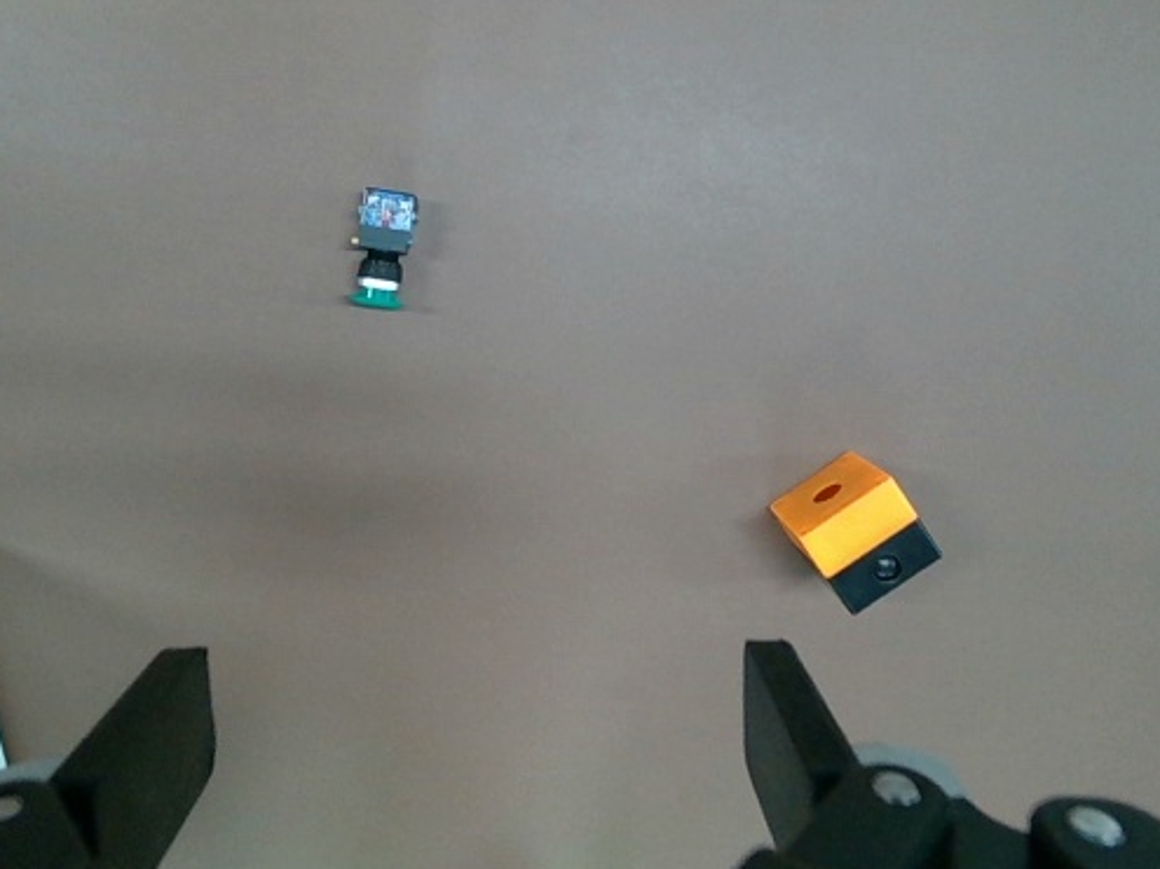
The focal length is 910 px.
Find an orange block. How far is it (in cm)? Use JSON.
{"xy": [851, 507], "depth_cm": 57.9}
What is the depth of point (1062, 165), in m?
0.634
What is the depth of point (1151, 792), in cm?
68.7
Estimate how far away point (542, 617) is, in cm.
66.0
